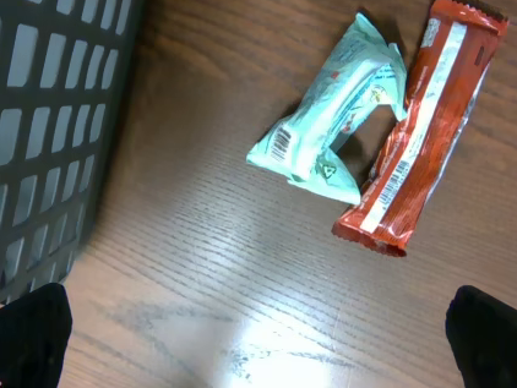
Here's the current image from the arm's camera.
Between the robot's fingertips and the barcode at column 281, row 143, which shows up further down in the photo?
the robot's fingertips
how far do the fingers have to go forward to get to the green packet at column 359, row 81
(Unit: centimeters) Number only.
16.7
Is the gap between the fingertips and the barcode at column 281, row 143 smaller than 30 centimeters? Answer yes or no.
yes
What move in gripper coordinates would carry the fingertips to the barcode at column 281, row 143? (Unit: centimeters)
right: 1.7, down: 2.9, forward: 17.2
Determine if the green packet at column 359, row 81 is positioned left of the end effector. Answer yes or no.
no
